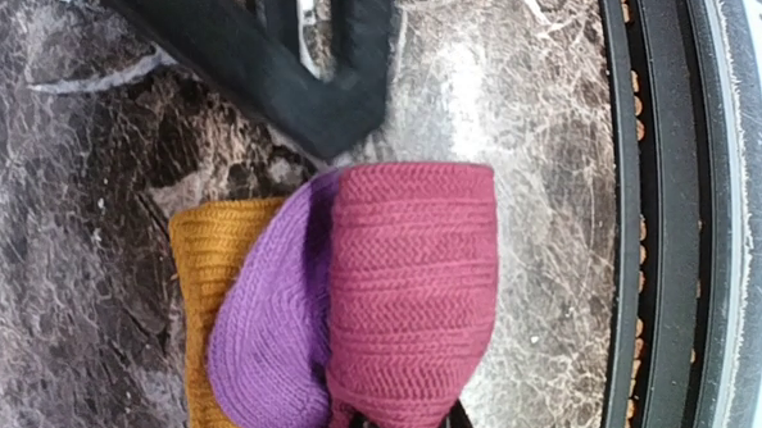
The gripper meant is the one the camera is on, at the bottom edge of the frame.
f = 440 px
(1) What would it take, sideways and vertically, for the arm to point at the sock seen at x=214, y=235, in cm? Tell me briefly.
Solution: Slide 4.6 cm left and 3.3 cm up.
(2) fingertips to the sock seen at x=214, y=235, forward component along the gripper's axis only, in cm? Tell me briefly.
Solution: 2.2 cm more.
